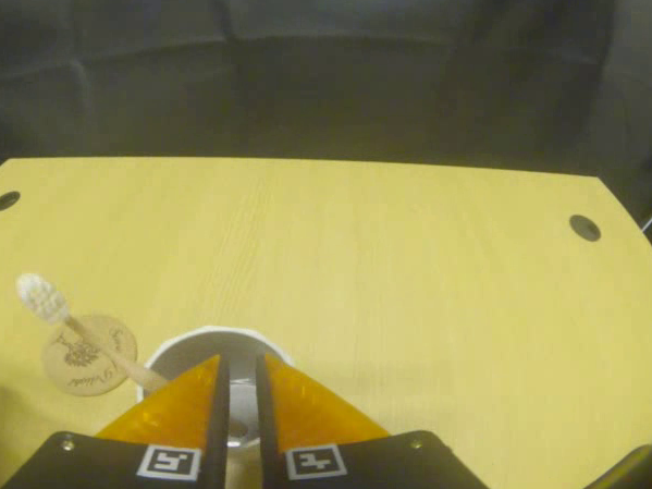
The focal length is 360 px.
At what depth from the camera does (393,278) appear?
33.7 centimetres

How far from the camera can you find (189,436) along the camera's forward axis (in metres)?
0.09

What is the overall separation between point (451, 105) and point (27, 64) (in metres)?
0.78

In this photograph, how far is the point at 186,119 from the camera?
50.0 cm

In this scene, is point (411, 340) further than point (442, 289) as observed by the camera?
No

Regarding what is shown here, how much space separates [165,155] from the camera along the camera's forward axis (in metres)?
0.54

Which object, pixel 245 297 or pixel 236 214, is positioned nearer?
pixel 245 297

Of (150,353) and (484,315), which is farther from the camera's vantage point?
(484,315)

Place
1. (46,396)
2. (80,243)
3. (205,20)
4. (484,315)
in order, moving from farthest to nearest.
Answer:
(205,20) > (80,243) > (484,315) > (46,396)

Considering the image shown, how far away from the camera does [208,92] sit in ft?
1.53

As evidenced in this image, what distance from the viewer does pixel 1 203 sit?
369mm

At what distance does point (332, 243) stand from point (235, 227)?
4.37 inches

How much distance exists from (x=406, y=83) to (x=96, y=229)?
473 mm

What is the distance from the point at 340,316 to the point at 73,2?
679mm

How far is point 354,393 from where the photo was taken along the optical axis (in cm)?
24.4

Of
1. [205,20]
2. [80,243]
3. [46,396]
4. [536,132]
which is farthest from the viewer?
[536,132]

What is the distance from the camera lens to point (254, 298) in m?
0.31

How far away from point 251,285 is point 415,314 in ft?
0.50

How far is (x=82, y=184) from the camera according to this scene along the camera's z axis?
0.43 metres

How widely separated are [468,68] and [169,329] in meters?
0.52

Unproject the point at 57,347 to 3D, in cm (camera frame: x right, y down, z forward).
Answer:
(-22.6, 11.5, 22.9)

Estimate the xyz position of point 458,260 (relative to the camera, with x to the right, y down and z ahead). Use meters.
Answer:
(0.142, 0.023, 0.355)

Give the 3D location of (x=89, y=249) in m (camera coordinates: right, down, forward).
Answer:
(-0.261, 0.014, 0.328)
